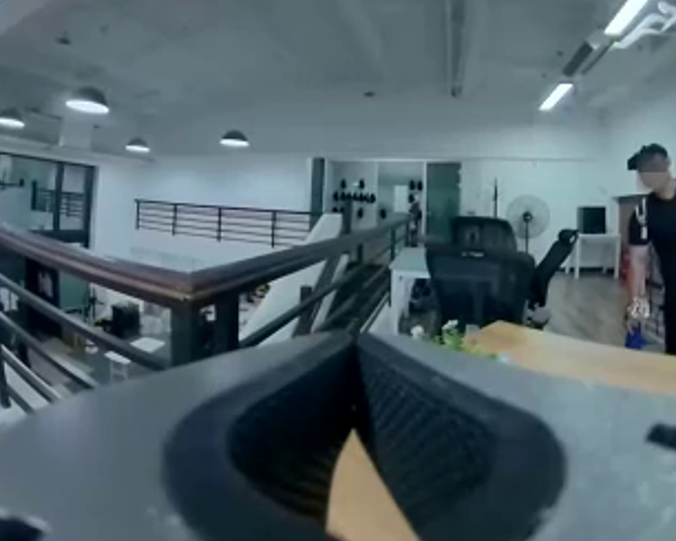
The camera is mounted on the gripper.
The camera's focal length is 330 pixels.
From the lens, the point at (345, 168) is about 4.86 m away.
A straight line from the point at (138, 16) to the point at (102, 263) would be 3.96 m long.
Relative to the camera, the point at (456, 89) sits at a depth of 4.28 m.
A string stretched from the point at (456, 89) to the point at (458, 36) would measure 1.13 m.
Along the camera's viewing axis, the point at (458, 36) is 3.20 m out.
